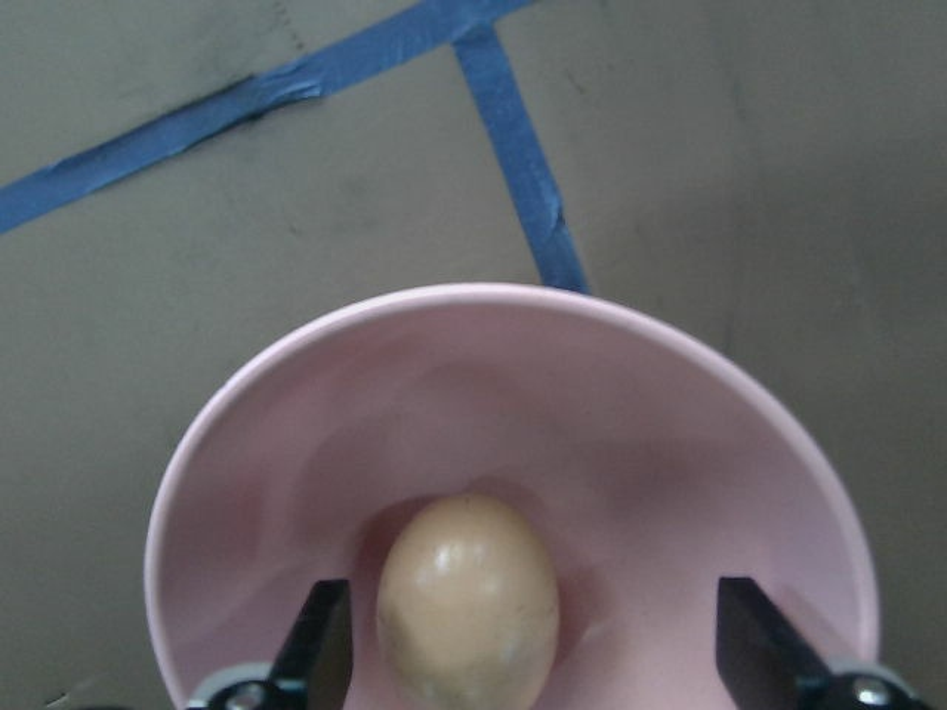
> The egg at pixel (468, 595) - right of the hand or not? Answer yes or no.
No
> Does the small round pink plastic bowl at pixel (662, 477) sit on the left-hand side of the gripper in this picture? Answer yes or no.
No
